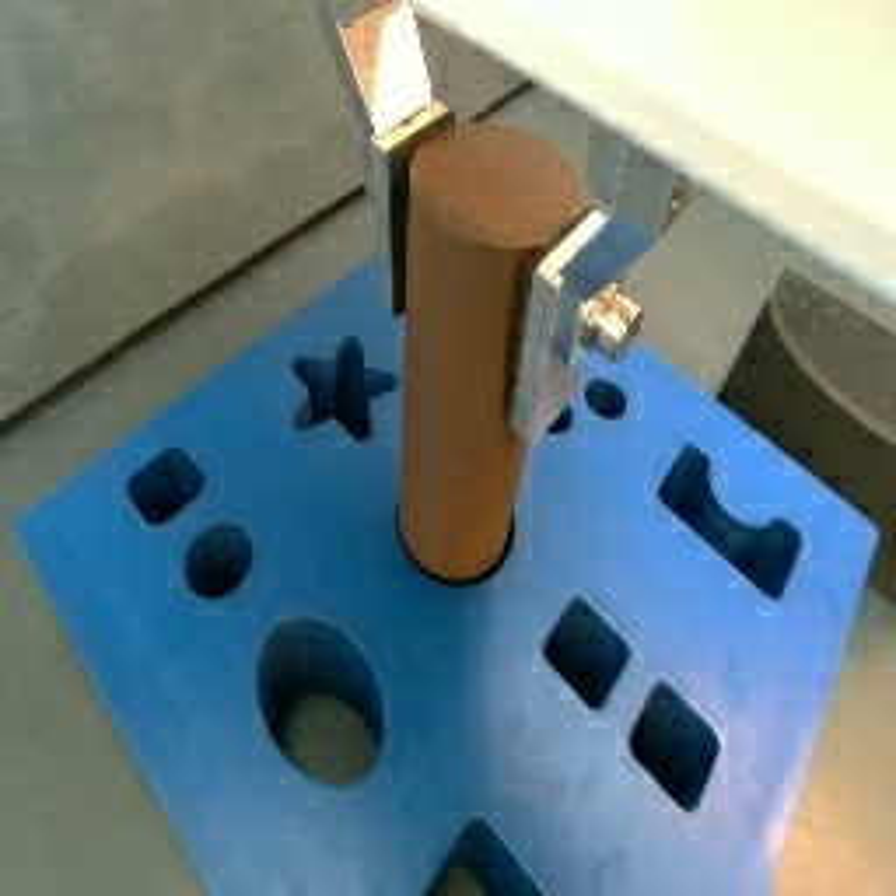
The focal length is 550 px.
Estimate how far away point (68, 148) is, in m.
0.273
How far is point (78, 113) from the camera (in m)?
0.276
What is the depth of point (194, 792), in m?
0.149
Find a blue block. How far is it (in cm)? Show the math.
Pixel: (635, 701)
Opposite edges: (41, 505), (817, 734)
Apparent size = sqrt((817 - 41)^2 + (734 - 505)^2) = 809 px
Real size: about 26.3 cm
Depth = focal length * real size / apparent size = 550 * 26.3 / 809 = 17.9 cm
